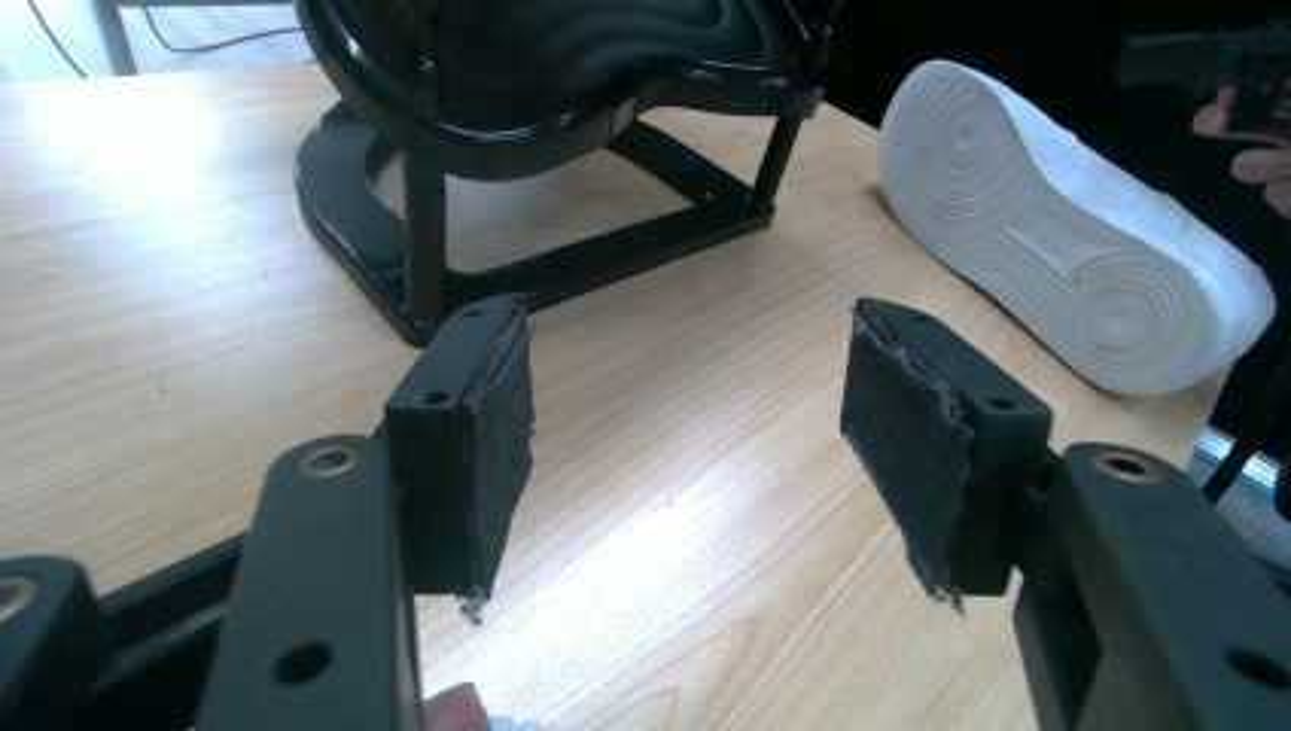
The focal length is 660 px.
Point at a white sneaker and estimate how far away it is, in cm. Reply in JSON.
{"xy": [1137, 293], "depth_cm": 36.1}
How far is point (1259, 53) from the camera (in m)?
0.30
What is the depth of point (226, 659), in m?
0.05
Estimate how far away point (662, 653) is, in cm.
21.8
